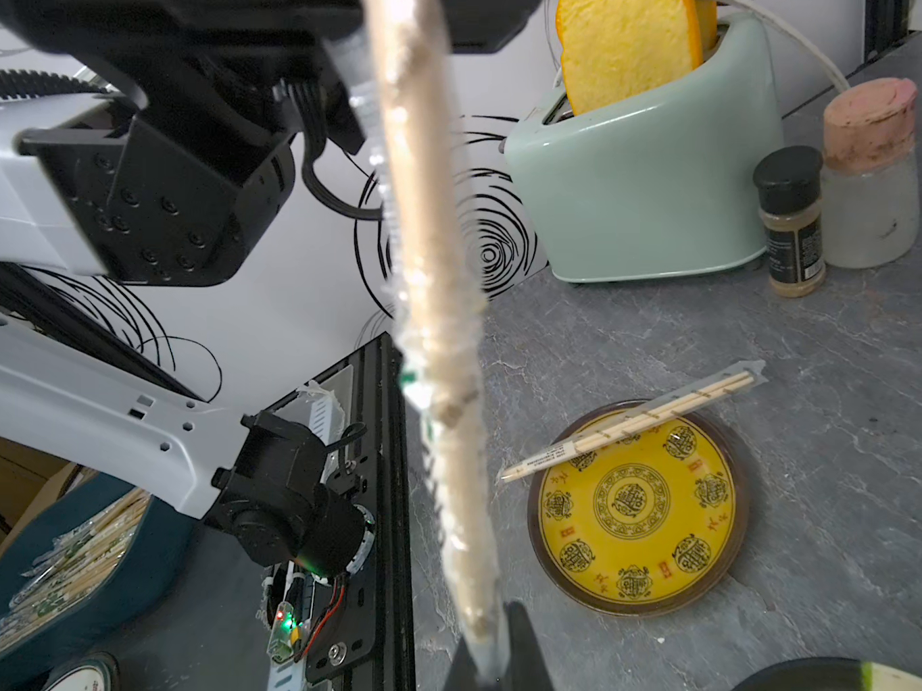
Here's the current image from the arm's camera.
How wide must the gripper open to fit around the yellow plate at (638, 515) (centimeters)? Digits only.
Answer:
14.0
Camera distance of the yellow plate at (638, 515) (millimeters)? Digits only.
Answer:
317
